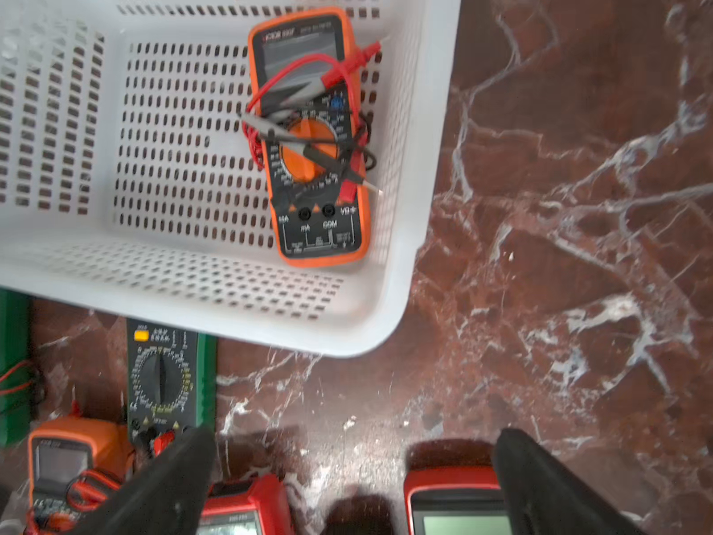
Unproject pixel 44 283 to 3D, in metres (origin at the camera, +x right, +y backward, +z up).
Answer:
(-0.206, -0.195, -0.010)

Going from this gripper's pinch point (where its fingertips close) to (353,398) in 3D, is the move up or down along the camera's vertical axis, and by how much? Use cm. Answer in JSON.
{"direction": "down", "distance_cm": 5.9}

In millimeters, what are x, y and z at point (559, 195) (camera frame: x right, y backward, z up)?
(161, -243, 54)

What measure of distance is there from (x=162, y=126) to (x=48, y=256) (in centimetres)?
14.5

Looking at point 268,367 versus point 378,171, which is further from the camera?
point 268,367

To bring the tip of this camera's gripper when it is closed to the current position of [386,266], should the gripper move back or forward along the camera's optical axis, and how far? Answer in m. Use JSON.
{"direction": "forward", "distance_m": 0.068}

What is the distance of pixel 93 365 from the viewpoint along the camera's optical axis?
1.032 ft

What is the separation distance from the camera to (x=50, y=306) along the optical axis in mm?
323

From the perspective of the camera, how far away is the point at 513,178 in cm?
24.8

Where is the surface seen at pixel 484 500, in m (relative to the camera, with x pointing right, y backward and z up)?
(0.095, -0.224, -0.162)

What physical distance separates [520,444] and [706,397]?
26.4 cm

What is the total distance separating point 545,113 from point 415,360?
0.710ft

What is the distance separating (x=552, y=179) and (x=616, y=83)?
80 millimetres

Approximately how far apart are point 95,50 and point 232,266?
24.3 centimetres

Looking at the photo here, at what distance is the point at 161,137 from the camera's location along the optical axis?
0.958ft

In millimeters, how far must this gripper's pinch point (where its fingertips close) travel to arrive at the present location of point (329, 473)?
222

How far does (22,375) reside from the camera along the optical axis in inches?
12.23

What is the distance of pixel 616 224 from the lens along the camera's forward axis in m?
0.24

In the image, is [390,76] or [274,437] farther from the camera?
[274,437]

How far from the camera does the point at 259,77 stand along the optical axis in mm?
227

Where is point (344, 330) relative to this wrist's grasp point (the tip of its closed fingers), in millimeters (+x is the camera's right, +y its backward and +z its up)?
(-6, -71, 19)

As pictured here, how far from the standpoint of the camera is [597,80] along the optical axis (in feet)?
0.78

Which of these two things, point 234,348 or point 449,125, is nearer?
point 449,125

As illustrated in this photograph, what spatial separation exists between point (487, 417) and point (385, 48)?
0.30m

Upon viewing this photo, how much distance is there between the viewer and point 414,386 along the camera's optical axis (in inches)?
10.34
